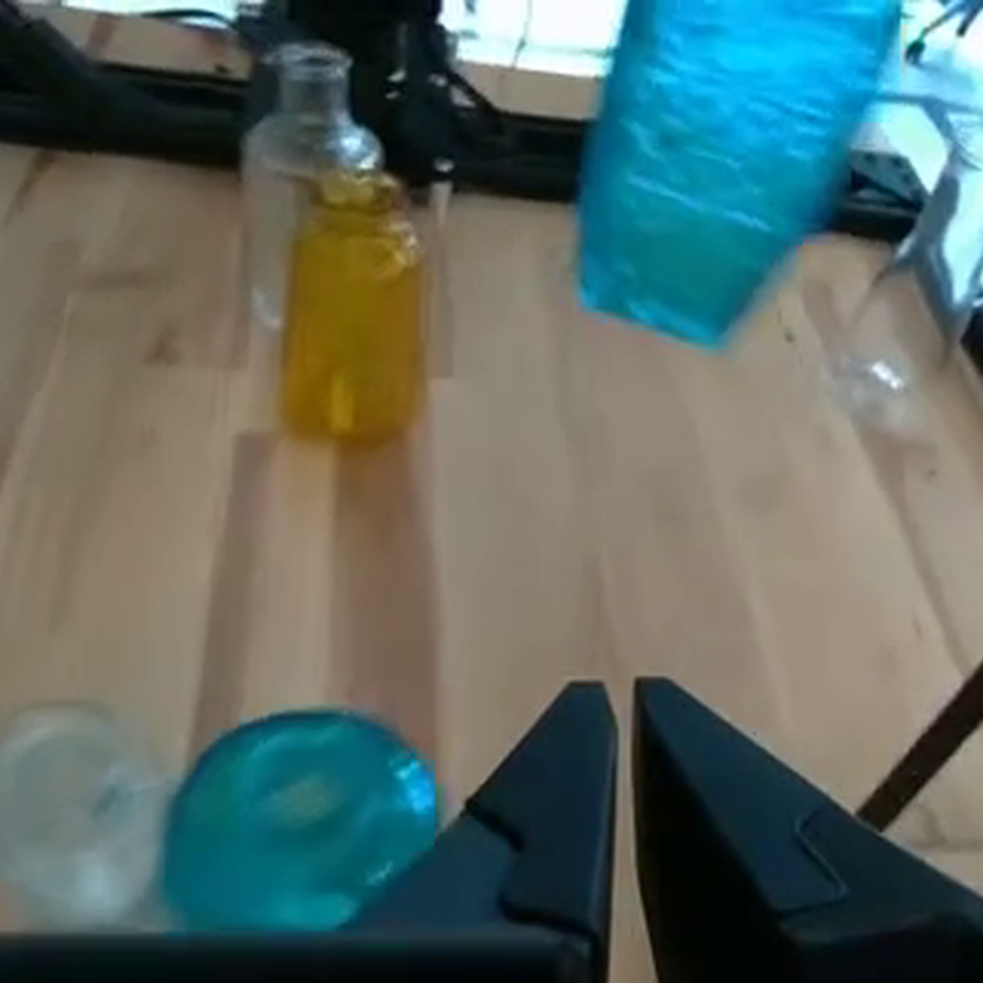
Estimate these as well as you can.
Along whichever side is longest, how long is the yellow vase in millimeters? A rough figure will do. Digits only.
113

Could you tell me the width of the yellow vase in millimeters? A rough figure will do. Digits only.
54

